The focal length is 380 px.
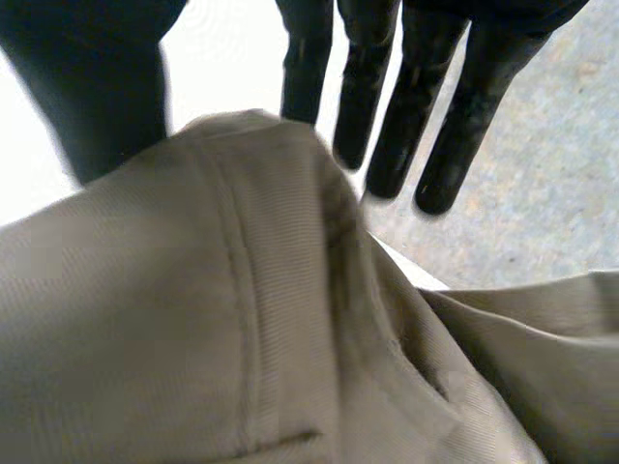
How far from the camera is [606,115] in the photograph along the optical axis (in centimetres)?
54.7

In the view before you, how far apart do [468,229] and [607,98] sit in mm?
278

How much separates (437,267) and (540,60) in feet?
1.289

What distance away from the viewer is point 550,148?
598 millimetres

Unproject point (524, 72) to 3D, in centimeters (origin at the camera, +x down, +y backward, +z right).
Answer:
(-26.8, -64.3, 37.3)

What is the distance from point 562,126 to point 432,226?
0.884 feet

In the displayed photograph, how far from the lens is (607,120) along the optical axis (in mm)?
545

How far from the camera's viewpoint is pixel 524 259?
609mm

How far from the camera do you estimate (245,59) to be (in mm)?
614

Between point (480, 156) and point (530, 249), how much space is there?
0.625 feet

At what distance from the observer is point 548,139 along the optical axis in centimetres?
60.2

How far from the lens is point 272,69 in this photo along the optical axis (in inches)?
25.73

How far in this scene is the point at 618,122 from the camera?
53.6 cm

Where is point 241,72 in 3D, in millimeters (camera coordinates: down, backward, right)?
(-255, -621, -106)
